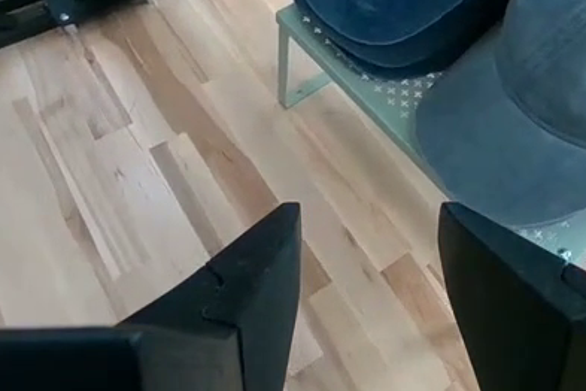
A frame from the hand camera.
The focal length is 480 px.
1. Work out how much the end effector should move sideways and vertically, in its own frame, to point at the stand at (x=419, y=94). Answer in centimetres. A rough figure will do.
right: 6, then down: 5
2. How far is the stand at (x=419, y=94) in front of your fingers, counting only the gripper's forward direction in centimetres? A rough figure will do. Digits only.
30
